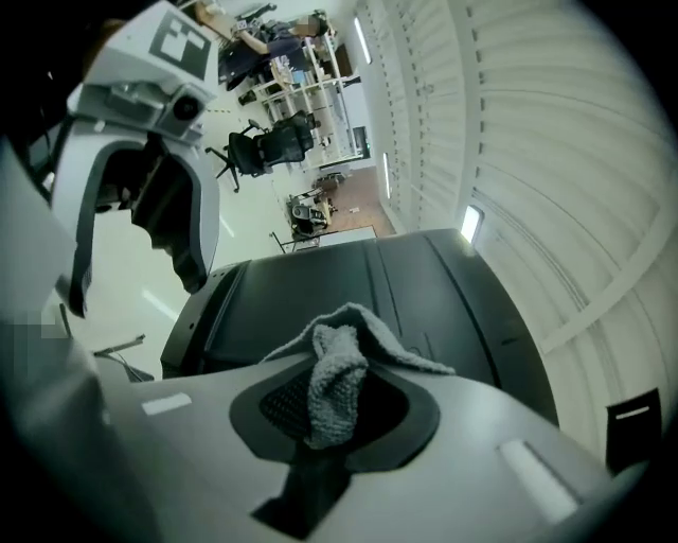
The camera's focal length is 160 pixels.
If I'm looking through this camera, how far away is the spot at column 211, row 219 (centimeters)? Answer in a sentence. The camera sees the spot at column 211, row 219 at a depth of 8.9 centimeters.
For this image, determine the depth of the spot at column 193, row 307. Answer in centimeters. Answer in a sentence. The spot at column 193, row 307 has a depth from the camera of 28.7 centimeters.
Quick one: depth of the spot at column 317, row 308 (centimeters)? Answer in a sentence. From the viewpoint of this photo, the spot at column 317, row 308 is 26.1 centimeters away.
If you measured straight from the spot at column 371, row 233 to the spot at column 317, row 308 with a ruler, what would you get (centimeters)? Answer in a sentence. The 3D distance between the spot at column 371, row 233 and the spot at column 317, row 308 comes to 224.2 centimeters.
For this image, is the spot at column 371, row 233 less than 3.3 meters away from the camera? Yes.
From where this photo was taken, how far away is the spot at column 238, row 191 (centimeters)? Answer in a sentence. From the lens, the spot at column 238, row 191 is about 187.2 centimeters away.
